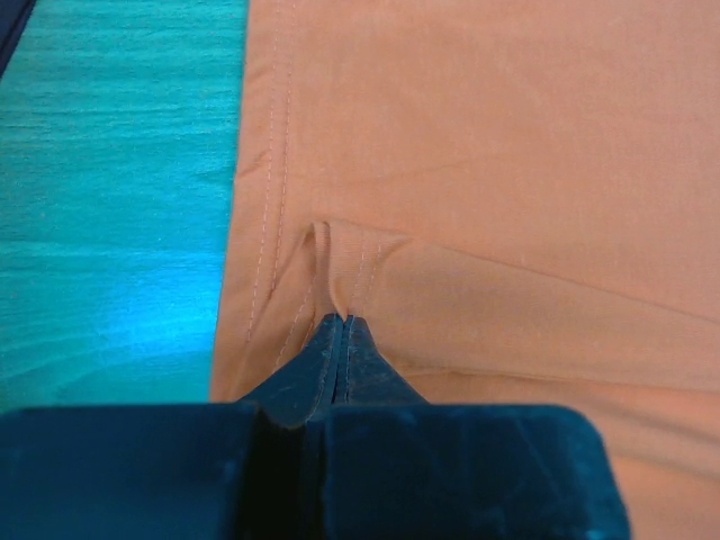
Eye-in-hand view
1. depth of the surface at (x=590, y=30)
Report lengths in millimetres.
177
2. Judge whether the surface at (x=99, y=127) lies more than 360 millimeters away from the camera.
No.
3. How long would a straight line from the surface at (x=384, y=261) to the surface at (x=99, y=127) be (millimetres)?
115
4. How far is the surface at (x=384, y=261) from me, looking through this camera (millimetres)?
159
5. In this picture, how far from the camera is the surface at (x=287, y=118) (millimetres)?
164
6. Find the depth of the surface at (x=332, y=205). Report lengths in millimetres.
163
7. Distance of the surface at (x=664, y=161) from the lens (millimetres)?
174
